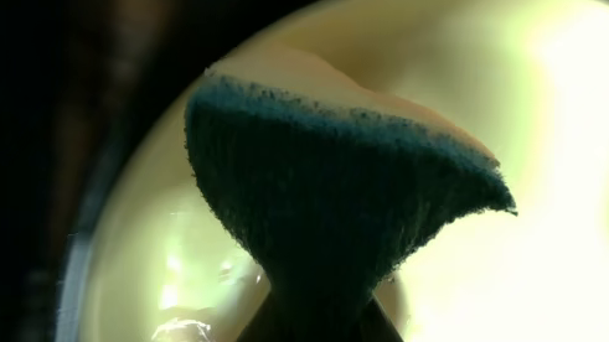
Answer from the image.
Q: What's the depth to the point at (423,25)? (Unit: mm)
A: 104 millimeters.
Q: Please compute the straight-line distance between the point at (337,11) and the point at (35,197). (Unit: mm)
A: 93 millimeters.
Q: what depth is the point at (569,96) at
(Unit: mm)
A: 114 millimeters.
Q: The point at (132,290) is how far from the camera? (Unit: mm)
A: 112 millimeters.
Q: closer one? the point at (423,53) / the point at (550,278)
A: The point at (423,53).
